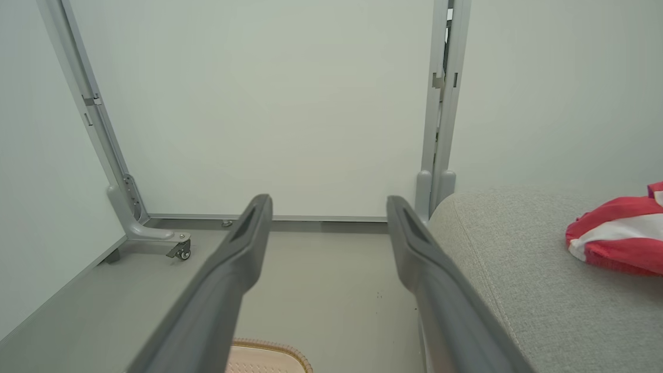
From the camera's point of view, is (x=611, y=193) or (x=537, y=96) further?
(x=537, y=96)

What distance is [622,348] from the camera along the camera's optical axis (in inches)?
8.99

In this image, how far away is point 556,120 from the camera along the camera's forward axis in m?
0.73

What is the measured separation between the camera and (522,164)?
78.5 cm

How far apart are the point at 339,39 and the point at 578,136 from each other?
65.0 cm

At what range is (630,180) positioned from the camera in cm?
76.3

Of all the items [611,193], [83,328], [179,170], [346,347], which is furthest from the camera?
[179,170]

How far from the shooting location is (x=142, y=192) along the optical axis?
95.6 cm

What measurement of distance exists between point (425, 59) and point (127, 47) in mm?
795

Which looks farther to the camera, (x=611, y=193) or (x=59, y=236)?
(x=59, y=236)

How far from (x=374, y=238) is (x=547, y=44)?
0.67 metres

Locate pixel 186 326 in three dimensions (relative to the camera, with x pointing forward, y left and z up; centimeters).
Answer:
(6.0, 3.1, -3.0)

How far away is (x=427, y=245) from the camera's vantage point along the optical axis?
87 millimetres

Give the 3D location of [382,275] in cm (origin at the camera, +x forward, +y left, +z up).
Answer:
(78.7, -13.6, -24.1)

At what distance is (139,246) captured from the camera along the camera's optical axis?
0.92m

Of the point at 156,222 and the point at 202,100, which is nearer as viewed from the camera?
the point at 202,100

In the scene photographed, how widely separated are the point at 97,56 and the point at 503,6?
105.9cm

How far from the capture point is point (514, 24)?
0.65 m

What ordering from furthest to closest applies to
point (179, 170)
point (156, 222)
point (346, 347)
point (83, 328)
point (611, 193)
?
point (156, 222)
point (179, 170)
point (83, 328)
point (346, 347)
point (611, 193)

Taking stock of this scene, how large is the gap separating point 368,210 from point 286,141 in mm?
329

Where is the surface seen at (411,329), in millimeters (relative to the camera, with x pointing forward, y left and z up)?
(639, -173, -313)

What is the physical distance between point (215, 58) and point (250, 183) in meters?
0.37

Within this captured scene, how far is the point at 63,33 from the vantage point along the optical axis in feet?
2.17
